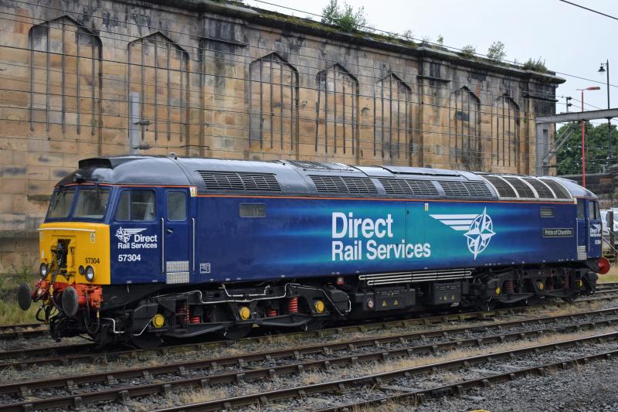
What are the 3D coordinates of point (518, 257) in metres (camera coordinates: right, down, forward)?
(6.06, 1.50, 21.81)

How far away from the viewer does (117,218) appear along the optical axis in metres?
13.9

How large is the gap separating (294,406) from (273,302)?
5.41 metres

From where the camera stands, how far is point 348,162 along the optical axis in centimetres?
3058

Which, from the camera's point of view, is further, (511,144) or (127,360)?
(511,144)

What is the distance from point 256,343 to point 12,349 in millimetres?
4962

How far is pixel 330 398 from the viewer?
38.7ft

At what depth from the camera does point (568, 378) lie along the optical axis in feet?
43.8

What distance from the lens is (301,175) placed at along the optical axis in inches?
680

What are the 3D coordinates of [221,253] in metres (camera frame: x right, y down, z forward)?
(-1.79, 0.96, 15.42)

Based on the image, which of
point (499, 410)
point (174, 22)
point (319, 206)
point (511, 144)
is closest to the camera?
point (499, 410)

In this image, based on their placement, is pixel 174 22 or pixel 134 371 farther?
pixel 174 22

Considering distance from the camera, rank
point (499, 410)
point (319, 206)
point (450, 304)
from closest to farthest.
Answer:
1. point (499, 410)
2. point (319, 206)
3. point (450, 304)

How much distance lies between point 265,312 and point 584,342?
278 inches

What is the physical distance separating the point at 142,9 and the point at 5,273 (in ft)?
30.8

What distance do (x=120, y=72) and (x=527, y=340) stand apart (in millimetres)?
14911

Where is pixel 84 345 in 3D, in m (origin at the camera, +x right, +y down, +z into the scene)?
(-4.63, 2.87, 15.59)

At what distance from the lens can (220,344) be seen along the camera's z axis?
619 inches

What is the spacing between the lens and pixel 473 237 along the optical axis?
20.6 m

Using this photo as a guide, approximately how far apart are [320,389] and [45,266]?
6.12 meters

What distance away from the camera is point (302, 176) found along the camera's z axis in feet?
56.5

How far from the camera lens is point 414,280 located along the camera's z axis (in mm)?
19391

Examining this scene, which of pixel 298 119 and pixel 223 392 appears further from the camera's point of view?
pixel 298 119
